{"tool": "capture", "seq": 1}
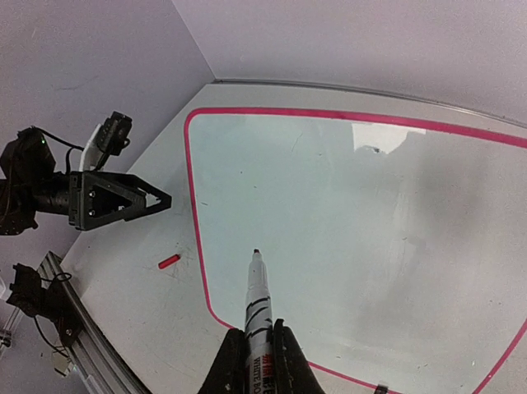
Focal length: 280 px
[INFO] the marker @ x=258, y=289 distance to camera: 107 mm
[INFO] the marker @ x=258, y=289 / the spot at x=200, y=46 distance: 902 mm
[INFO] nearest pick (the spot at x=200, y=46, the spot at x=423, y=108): The spot at x=423, y=108
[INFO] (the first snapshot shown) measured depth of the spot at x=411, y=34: 420 mm
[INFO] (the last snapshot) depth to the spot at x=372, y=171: 189 mm
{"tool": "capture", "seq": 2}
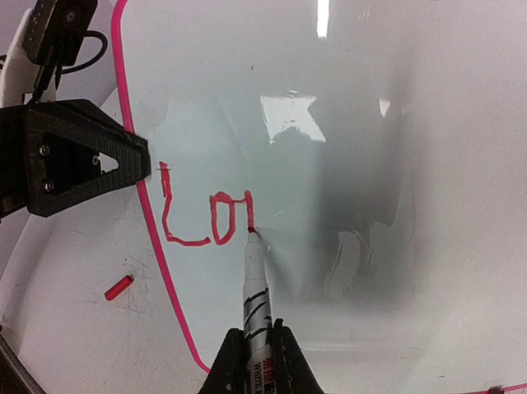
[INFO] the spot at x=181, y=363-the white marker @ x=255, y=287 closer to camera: The white marker @ x=255, y=287
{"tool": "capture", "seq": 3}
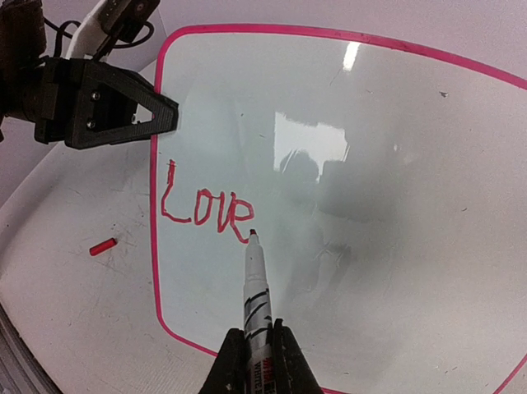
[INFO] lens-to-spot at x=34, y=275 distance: 347 mm
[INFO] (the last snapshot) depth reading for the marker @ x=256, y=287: 105 mm
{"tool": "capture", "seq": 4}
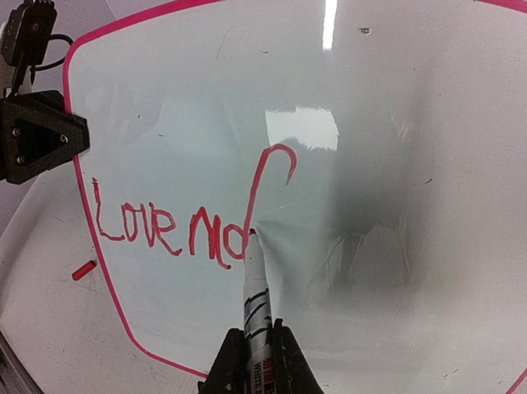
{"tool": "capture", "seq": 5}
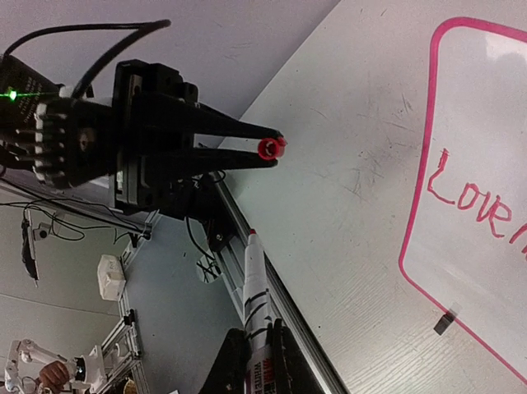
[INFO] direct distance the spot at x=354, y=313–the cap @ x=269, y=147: 298 mm
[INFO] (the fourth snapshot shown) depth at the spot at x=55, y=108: 157 mm
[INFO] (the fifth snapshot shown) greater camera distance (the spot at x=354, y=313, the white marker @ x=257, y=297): The spot at x=354, y=313
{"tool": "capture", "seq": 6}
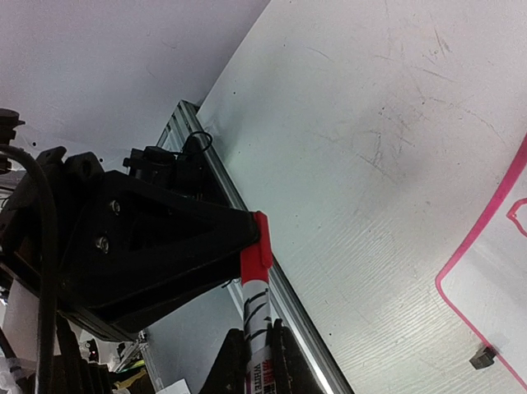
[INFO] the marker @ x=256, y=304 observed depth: 94 mm
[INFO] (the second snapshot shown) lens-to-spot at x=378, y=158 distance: 107 mm
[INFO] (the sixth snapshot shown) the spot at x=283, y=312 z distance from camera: 357 mm
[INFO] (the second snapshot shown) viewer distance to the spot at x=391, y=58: 90 mm
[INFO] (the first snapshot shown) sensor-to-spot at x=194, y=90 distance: 877 mm
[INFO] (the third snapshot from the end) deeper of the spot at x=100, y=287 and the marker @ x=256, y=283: The spot at x=100, y=287
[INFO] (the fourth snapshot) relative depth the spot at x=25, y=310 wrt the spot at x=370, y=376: 177 mm
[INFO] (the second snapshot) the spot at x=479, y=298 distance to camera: 114 mm
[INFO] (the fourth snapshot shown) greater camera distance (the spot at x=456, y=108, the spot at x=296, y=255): The spot at x=296, y=255
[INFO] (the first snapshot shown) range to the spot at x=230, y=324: 342 mm
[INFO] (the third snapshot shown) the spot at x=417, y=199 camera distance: 151 mm
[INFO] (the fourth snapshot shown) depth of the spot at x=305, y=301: 153 mm
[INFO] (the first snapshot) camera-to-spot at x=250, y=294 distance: 105 mm
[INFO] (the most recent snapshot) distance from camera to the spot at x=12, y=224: 80 mm
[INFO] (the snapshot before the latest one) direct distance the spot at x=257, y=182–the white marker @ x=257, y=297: 478 mm
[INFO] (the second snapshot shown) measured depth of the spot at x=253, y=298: 100 mm
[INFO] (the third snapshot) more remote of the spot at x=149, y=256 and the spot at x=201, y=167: The spot at x=149, y=256
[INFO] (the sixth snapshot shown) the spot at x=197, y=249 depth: 110 mm
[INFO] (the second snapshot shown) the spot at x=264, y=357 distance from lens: 75 mm
